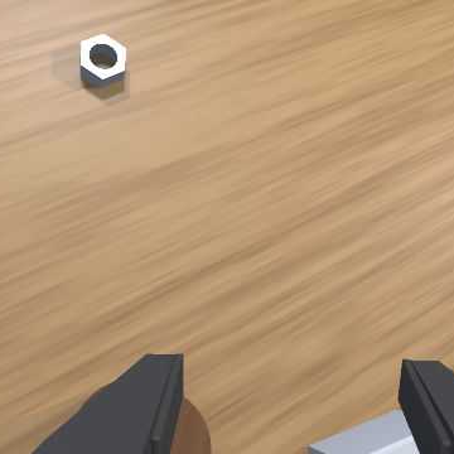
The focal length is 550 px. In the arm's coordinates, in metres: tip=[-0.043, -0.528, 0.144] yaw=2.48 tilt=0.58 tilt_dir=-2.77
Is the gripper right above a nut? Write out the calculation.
Nut: pixel (102, 48)
Spot straight below the gripper: (208, 360)
Offset right in the image ≈ -0.049 m
Offset up in the image ≈ 0.117 m
Image right, in the arm's axes = (cos(yaw), sin(yaw)) = (cos(2.48), sin(2.48)) = (-0.789, 0.614)
Image up, in the arm's axes = (-sin(yaw), cos(yaw)) = (-0.614, -0.789)
Move = offset right · image right + offset up · image up = -0.049 · (-0.789, 0.614) + 0.117 · (-0.614, -0.789) = (-0.033, -0.122) m
Goal = tip + move = (-0.043, -0.528) + (-0.033, -0.122) = (-0.076, -0.650) m
Length of the move = √((-0.033)² + (-0.122)²) = 0.126 m
Lined up (within 0.02 m)? 0.126 ≥ 0.02, so no
